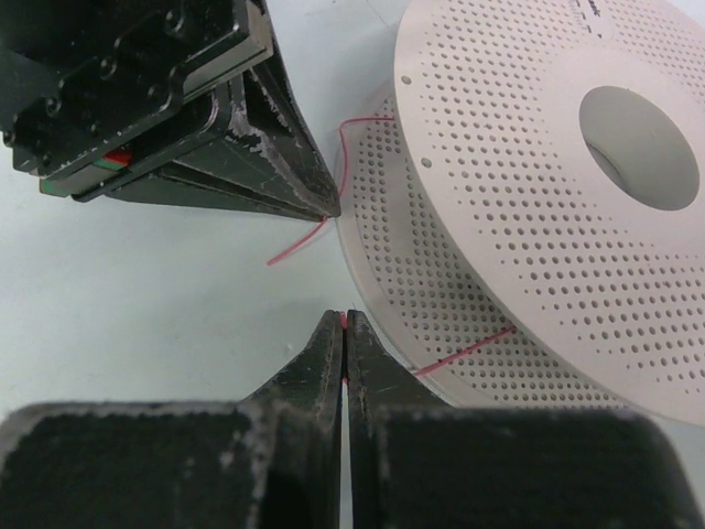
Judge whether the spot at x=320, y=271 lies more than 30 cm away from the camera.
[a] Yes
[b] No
b
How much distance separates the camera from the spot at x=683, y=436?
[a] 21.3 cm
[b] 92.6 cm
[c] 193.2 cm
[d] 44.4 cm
a
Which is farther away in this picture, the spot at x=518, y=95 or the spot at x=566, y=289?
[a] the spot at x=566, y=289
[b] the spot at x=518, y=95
b
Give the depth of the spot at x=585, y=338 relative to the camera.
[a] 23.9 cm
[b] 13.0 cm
b
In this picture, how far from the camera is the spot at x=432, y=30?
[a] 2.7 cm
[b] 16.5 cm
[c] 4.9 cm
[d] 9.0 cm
b
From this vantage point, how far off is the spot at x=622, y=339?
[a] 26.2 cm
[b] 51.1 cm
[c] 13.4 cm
c
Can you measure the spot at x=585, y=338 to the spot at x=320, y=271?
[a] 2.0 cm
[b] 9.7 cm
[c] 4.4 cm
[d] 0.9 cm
b
